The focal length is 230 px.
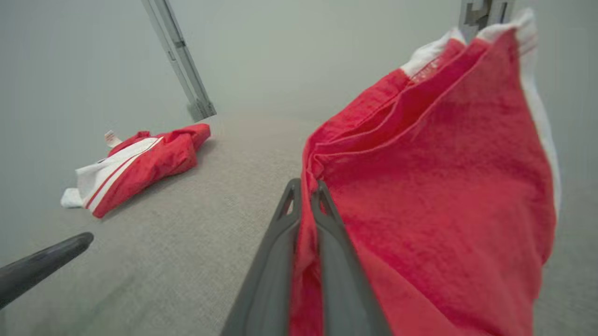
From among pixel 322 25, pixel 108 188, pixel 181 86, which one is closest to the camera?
pixel 108 188

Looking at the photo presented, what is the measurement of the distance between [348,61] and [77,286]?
2.166 feet

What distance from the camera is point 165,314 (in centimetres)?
19.8

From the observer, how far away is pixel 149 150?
13.58 inches

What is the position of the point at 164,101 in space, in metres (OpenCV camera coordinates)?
(-0.567, -0.274, 0.968)

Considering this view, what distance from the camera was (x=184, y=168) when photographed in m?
0.352

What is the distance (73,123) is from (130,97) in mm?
204

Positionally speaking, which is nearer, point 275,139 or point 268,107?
point 275,139

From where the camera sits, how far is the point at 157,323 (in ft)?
0.635

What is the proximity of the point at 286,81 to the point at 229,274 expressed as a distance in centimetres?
66.7

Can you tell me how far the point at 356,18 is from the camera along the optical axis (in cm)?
53.0

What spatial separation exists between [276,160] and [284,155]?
0.016 meters

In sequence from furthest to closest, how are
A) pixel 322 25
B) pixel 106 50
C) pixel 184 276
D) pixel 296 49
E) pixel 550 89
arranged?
1. pixel 106 50
2. pixel 296 49
3. pixel 322 25
4. pixel 550 89
5. pixel 184 276

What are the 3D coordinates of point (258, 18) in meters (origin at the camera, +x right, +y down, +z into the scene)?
(-0.119, -0.440, 0.680)

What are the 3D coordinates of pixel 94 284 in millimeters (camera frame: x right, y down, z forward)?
(-221, 128, 239)

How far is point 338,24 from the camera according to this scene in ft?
1.842

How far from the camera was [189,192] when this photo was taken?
0.319m

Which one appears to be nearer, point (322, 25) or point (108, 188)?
point (108, 188)

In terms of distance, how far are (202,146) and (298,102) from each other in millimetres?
440

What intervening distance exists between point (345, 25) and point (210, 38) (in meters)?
0.537

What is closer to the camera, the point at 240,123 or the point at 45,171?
the point at 240,123

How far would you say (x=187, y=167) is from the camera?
0.353 metres

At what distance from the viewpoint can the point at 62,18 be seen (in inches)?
25.79
